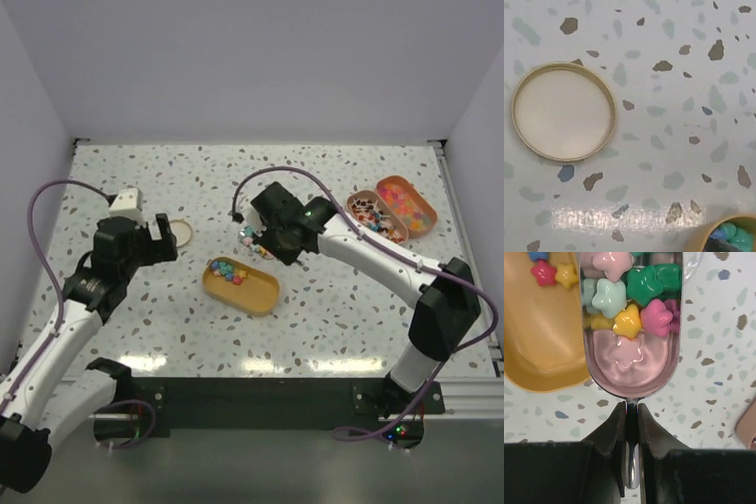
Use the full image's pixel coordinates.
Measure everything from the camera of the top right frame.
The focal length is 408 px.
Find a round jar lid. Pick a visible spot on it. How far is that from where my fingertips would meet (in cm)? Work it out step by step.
Where the fingertips would meet: at (585, 247), depth ~ 14.8 cm
Round jar lid: at (564, 110), depth ~ 34.0 cm
Forward = object depth - fingertip depth = 34.0 - 14.8 = 19.2 cm
Right of the fingertips ~ -2.8 cm
Down from the fingertips ~ -8.2 cm
Distance = sqrt(forward**2 + right**2 + down**2) = sqrt(19.2**2 + (-2.8)**2 + (-8.2)**2) = 21.1 cm
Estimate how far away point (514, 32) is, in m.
0.349
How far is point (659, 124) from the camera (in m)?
0.356
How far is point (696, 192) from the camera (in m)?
0.348
